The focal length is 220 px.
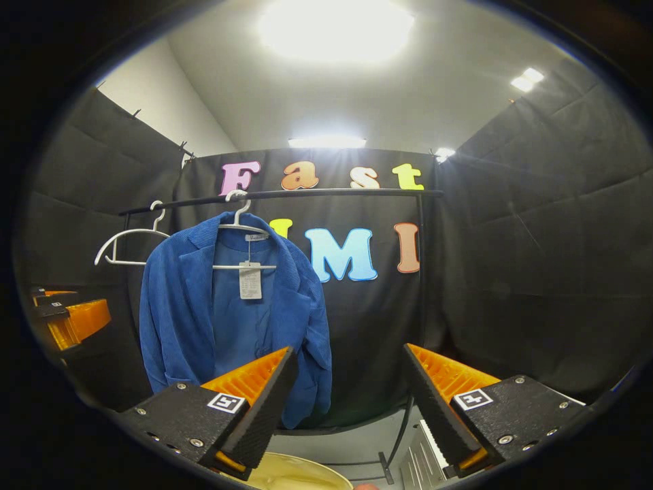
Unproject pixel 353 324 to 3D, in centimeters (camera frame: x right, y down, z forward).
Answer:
(12.2, 43.3, 97.2)

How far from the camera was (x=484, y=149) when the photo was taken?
79.7cm

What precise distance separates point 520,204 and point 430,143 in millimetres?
2411

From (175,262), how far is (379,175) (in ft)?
3.981

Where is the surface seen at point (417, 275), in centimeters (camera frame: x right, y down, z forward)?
(46.9, 17.7, 104.3)

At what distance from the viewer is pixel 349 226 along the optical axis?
1114mm

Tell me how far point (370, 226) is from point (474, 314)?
72.6cm

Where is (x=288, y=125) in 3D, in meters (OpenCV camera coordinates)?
(-0.485, -1.600, 2.207)

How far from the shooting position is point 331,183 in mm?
1229

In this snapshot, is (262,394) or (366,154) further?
(366,154)

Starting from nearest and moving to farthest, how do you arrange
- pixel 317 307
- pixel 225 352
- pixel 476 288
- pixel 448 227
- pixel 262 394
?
1. pixel 262 394
2. pixel 225 352
3. pixel 317 307
4. pixel 476 288
5. pixel 448 227

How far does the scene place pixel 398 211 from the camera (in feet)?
3.742

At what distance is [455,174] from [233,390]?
4.501 feet

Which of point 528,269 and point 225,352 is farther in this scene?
point 528,269

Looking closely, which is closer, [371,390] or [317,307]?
[317,307]

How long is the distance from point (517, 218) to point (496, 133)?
1.732 ft

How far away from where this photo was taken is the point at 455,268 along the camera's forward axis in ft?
3.186

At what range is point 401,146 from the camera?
2.630 m

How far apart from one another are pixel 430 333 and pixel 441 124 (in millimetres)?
2599

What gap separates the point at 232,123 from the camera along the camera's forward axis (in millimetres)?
2033

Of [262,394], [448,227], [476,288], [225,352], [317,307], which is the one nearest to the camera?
[262,394]

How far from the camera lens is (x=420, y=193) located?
1.386 feet

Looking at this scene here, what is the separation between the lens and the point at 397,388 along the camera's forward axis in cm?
96.4
